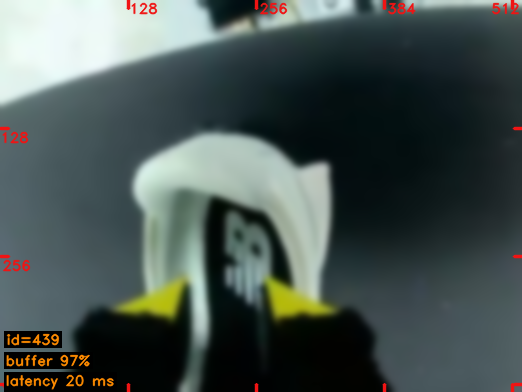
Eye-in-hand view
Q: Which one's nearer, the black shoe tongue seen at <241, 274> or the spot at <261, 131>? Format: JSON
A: {"answer": "black shoe tongue seen at <241, 274>"}
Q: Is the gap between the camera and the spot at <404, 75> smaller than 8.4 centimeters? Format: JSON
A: {"answer": false}
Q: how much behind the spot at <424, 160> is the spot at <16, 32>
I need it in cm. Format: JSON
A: {"answer_cm": 104.0}
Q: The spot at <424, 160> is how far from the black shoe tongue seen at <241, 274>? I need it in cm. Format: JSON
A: {"answer_cm": 13.5}
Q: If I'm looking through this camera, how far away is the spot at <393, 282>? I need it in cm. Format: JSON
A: {"answer_cm": 20.9}
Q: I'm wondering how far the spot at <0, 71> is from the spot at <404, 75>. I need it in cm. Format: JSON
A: {"answer_cm": 187.1}
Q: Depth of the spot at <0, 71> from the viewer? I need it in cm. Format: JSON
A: {"answer_cm": 127.1}
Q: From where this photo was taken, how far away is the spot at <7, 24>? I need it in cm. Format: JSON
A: {"answer_cm": 126.0}
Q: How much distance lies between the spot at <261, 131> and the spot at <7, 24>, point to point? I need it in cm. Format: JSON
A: {"answer_cm": 191.4}
